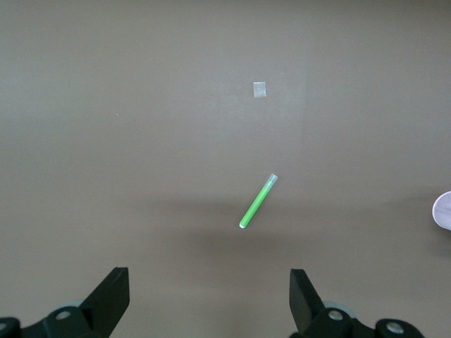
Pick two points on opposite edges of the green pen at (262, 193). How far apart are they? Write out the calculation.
Real size ≈ 13.3 cm
Edges: (240, 227), (275, 174)
Apparent size = √((275 − 240)² + (227 − 174)²) = 64 px
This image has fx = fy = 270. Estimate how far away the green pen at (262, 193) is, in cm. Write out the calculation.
Depth = focal length × real size ÷ apparent size = 270 × 13.3 ÷ 64 = 56.1 cm
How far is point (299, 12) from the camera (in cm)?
52.9
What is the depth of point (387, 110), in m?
0.538
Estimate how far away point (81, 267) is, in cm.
62.0
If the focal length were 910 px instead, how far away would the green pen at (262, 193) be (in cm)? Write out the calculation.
Depth = focal length × real size ÷ apparent size = 910 × 13.3 ÷ 64 = 189.1 cm
